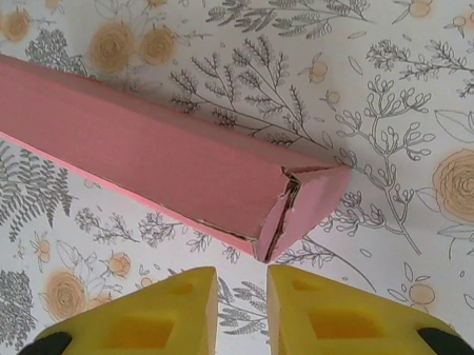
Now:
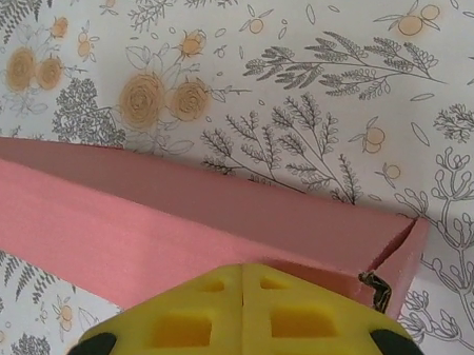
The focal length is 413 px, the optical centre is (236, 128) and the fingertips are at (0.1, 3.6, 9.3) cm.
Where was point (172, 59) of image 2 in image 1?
[139, 9]
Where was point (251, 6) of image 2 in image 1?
out of view
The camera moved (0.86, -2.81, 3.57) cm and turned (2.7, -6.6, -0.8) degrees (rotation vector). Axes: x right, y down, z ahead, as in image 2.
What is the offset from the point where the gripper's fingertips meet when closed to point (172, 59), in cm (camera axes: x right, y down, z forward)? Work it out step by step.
Match in image 1: (139, 9)
Lens distortion: small
Without the rotation = (139, 9) rotated by (-2.7, 6.6, 0.8) degrees = (190, 31)
Disparity in y = 31 - 59 = -28 px
Pixels from centre = 31 - 128 = -97 px
Depth = (focal length * move down - pixels from centre * move ahead) / disparity = (413 * (-2.81) - (-97) * 3.57) / (-28) = (-1160.53 - (-346.29)) / (-28) = -814.24 / (-28) = 29.1 cm
Right of the camera = (x - centre x) * depth / focal length = (172 - 236) * 29.1 / 413 = -4.5 cm
Down from the camera = (y - centre y) * depth / focal length = (59 - 128) * 29.1 / 413 = -4.9 cm
From the fingertips = (right, down, depth) - fingertips = (-4.5, -4.9, 29.1) - (0.1, 3.6, 9.3) = (-4.6, -8.5, 19.8) cm
Between the fingers? no
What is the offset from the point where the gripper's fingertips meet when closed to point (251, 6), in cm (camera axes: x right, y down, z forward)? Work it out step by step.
Match in image 1: out of view, so can't triangulate
Estimated depth: about 25.9 cm
Right of the camera = (x - centre x) * depth / focal length = (251 - 236) * 25.9 / 413 = 0.9 cm
Down from the camera = (y - centre y) * depth / focal length = (6 - 128) * 25.9 / 413 = -7.7 cm
From the fingertips = (right, down, depth) - fingertips = (0.9, -7.7, 25.9) - (0.1, 3.6, 9.3) = (0.8, -11.3, 16.6) cm
Between the fingers? no
